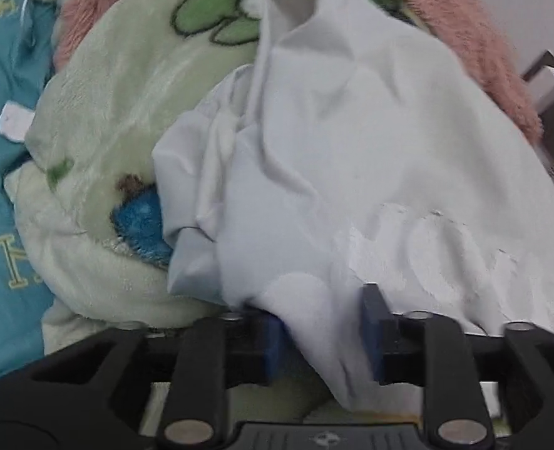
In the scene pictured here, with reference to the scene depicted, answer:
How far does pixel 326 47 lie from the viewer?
19.4cm

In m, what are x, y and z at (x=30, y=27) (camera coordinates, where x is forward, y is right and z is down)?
(0.458, -0.295, -0.221)

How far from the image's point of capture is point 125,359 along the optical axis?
0.084 meters

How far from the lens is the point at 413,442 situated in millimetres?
60

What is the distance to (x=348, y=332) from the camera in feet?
0.444

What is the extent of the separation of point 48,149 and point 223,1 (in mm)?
194

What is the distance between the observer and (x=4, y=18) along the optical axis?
0.446m

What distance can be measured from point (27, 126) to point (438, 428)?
0.439 metres

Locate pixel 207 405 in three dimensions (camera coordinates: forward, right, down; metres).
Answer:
(0.072, -0.012, 0.029)

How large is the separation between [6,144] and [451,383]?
1.380ft

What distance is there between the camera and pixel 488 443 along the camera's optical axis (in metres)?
0.057

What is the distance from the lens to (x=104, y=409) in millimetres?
67

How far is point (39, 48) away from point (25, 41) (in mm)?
20

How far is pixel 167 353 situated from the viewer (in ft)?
0.310

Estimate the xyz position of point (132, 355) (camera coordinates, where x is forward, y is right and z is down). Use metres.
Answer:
(0.087, -0.029, 0.026)

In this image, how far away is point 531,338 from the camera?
0.087 m
